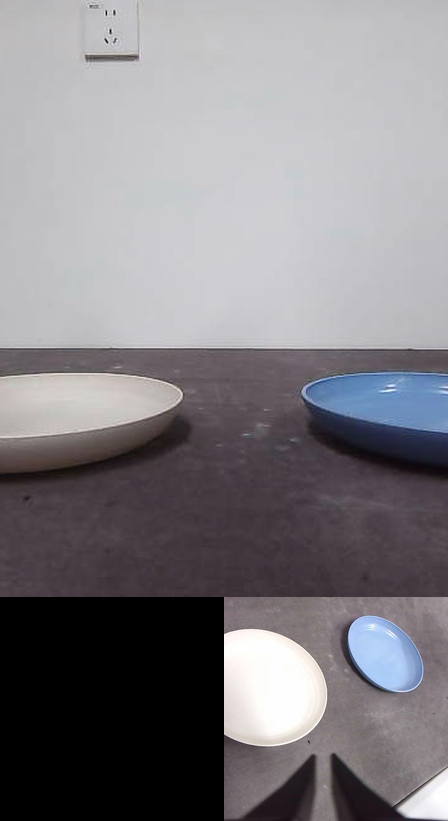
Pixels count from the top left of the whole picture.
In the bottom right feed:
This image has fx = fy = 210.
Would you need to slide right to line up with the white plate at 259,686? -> No.
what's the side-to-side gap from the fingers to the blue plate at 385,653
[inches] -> right 5.7
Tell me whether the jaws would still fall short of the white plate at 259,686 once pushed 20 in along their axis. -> No.
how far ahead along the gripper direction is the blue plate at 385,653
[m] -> 0.409
